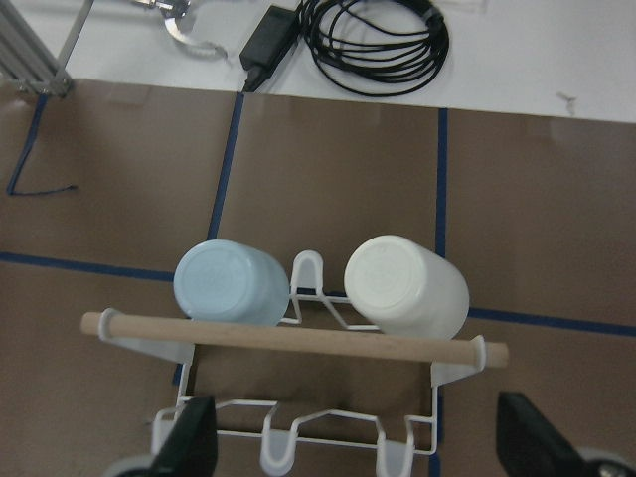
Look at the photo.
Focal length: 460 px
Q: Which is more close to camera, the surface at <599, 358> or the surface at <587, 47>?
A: The surface at <599, 358>.
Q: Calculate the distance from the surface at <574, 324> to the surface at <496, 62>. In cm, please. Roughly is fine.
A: 39 centimetres.
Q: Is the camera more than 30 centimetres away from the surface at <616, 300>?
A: Yes.
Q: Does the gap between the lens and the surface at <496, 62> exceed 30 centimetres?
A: Yes.
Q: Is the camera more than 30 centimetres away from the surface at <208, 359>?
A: Yes.
